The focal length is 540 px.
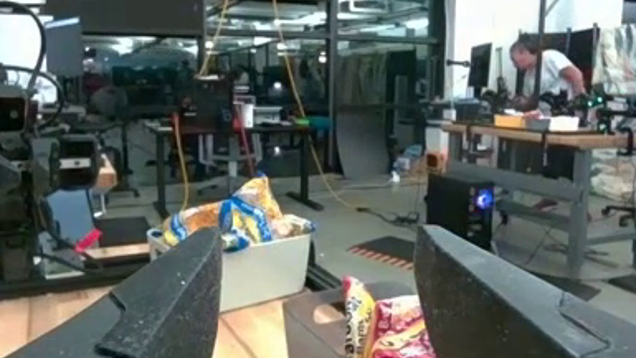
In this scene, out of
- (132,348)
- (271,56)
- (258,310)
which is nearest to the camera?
(132,348)

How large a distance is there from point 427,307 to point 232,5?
197.00 inches

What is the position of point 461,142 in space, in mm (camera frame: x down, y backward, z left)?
(-280, -4205, -1088)

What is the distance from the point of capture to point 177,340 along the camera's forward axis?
0.070 m

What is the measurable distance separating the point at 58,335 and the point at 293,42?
5.168 m

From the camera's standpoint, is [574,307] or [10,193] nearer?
[574,307]

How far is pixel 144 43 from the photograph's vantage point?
14.757ft

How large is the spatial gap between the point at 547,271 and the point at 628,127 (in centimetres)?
94.1

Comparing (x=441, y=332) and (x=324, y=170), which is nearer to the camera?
(x=441, y=332)

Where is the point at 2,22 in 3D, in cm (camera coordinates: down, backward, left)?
(-116.5, -380.2, 234.5)

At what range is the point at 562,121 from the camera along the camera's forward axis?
3276 millimetres

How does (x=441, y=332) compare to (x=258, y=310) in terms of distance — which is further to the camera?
(x=258, y=310)

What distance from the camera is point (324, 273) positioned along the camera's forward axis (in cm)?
73.9

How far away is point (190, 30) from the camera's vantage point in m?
4.633

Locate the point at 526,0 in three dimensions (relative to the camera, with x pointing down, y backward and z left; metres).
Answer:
(-1.715, -5.261, -1.986)

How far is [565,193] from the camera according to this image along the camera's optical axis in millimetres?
3140

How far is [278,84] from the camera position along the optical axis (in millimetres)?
5064

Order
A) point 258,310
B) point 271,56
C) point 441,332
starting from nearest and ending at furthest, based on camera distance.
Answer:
point 441,332 → point 258,310 → point 271,56

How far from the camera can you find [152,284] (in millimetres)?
77

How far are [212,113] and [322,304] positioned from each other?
3.903m

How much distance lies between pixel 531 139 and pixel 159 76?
3026 millimetres

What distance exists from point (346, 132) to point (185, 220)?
190.70 inches

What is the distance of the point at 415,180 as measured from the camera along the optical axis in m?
5.735
